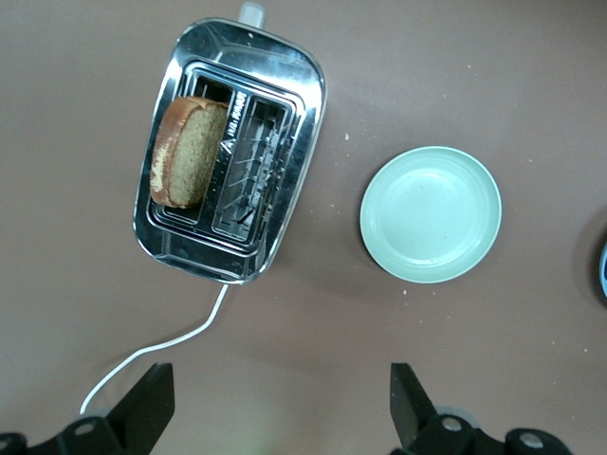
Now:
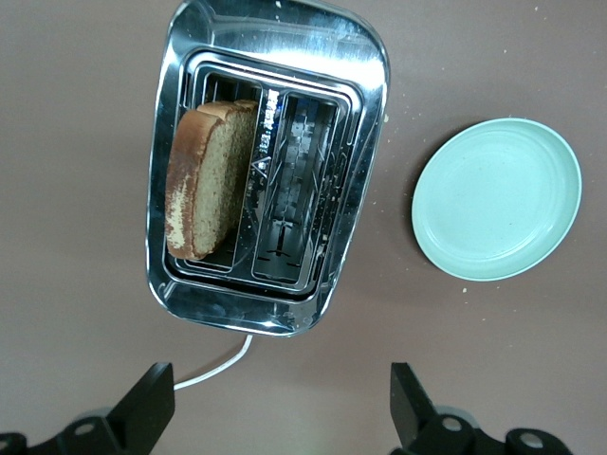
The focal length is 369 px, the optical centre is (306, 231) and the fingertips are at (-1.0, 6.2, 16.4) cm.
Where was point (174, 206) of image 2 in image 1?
[158, 158]
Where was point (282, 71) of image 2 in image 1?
[248, 80]
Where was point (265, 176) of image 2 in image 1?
[229, 153]
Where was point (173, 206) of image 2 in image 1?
[157, 158]
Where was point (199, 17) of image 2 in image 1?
[196, 38]
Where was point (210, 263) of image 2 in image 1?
[182, 216]
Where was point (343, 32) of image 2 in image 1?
[293, 58]
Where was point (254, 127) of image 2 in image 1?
[226, 118]
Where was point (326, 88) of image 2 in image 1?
[279, 95]
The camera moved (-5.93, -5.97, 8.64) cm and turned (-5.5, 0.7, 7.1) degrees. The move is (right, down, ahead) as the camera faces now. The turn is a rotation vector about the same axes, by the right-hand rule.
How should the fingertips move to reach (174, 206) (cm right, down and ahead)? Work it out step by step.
Same point in image 1: (158, 158)
Lens distortion: small
Corrected for the turn = (158, 158) rotated by (5.5, -0.7, -7.1) degrees = (139, 140)
Parallax in y = 140 - 206 = -66 px
Pixels from centre = 140 - 231 = -91 px
Depth = (focal length × move down - pixels from centre × move ahead) / parallax = (369 × (-5.97) - (-91) × 8.64) / (-66) = (-2202.93 - (-786.24)) / (-66) = -1416.69 / (-66) = 21.5 cm
Right of the camera = (x - centre x) × depth / focal length = (174 - 306) × 21.5 / 369 = -7.7 cm
Down from the camera = (y - centre y) × depth / focal length = (206 - 231) × 21.5 / 369 = -1.5 cm
Offset = (right, down, depth) - fingertips = (-7.7, -1.5, 21.5) - (-1.0, 6.2, 16.4) = (-6.7, -7.7, 5.1) cm
Is that point where the fingertips would close? no
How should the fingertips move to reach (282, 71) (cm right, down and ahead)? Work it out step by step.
Same point in image 1: (248, 80)
Lens distortion: small
Corrected for the turn = (248, 80) rotated by (5.5, -0.7, -7.1) degrees = (219, 46)
Parallax in x = 219 - 282 = -63 px
Pixels from centre = 219 - 306 = -87 px
Depth = (focal length × move right - pixels from centre × move ahead) / parallax = (369 × (-5.93) - (-87) × 8.64) / (-63) = (-2188.17 - (-751.68)) / (-63) = -1436.49 / (-63) = 22.8 cm
Right of the camera = (x - centre x) × depth / focal length = (282 - 306) × 22.8 / 369 = -1.5 cm
Down from the camera = (y - centre y) × depth / focal length = (71 - 231) × 22.8 / 369 = -9.9 cm
Offset = (right, down, depth) - fingertips = (-1.5, -9.9, 22.8) - (-1.0, 6.2, 16.4) = (-0.5, -16.1, 6.4) cm
Is that point where the fingertips would close? no
